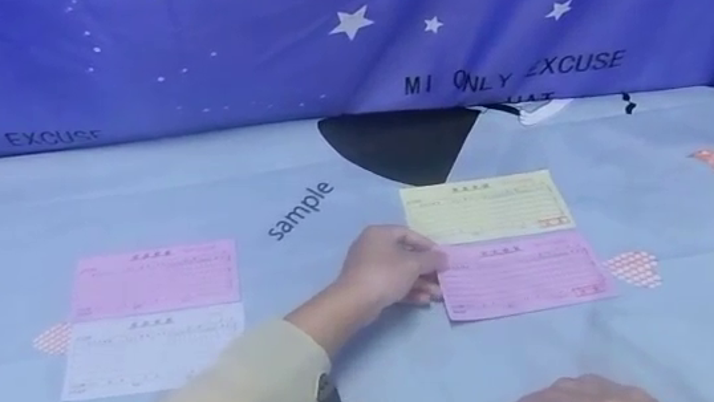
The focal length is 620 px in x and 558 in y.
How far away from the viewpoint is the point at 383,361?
568 mm

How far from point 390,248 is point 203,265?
0.21 m

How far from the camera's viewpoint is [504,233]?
644 millimetres

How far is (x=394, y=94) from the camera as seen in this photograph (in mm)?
739

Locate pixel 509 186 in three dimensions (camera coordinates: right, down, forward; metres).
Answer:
(0.164, -0.018, 0.687)

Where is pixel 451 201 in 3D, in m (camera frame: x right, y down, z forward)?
(0.100, 0.000, 0.673)

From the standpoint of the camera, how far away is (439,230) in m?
0.65

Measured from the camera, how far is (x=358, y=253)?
537mm

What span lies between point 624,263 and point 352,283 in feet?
0.93

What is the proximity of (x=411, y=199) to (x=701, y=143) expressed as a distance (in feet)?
1.08

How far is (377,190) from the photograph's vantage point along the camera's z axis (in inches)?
27.08

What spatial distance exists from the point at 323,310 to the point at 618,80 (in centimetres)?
49.6

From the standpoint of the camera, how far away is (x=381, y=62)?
70.3cm

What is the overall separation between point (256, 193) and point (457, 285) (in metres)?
0.25

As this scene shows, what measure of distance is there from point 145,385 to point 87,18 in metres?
0.37

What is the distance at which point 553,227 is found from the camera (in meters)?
0.65

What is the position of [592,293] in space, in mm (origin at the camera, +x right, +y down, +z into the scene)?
(220, 96, 605)

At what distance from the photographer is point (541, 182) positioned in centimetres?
68.8
